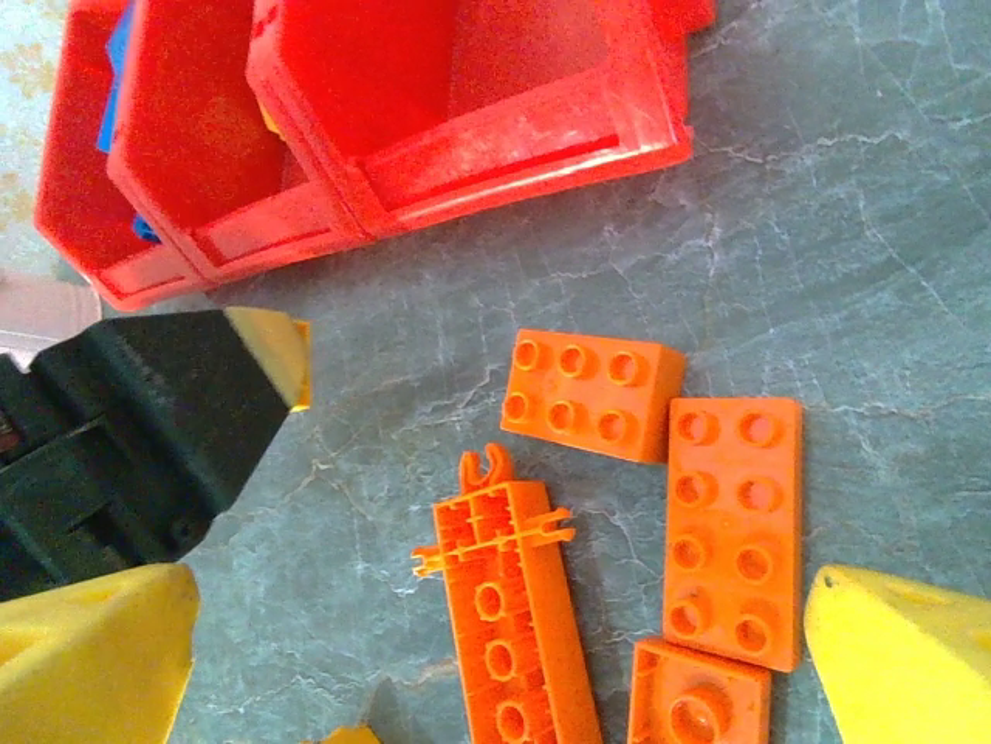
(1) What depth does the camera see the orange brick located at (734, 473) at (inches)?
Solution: 6.0in
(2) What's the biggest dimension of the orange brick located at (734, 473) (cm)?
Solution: 6.2cm
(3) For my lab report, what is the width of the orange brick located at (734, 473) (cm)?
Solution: 3.2cm
